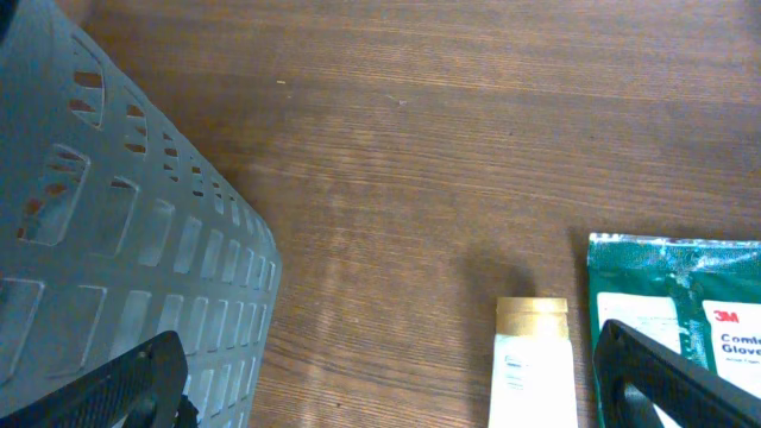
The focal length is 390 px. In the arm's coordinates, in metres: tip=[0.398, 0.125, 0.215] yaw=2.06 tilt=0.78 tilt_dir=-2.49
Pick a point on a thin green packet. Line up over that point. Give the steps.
Thin green packet: pixel (674, 285)
Going straight down, the gripper lands at: (424, 344)
Gap right in the image ≈ 0.184 m
Gap up in the image ≈ 0.040 m
Image right, in the arm's axes = (cos(yaw), sin(yaw)) = (cos(2.06), sin(2.06)) = (-0.470, 0.883)
Image up, in the arm's axes = (-sin(yaw), cos(yaw)) = (-0.883, -0.470)
Move = gap right × image right + gap up × image up = 0.184 × (-0.470, 0.883) + 0.040 × (-0.883, -0.470) = (-0.122, 0.144) m
Goal = tip + move = (0.398, 0.125) + (-0.122, 0.144) = (0.276, 0.269) m
Distance to move = √((-0.122)² + 0.144²) = 0.189 m
Lined up before the move (within 0.02 m)? 0.189 ≥ 0.02, so no
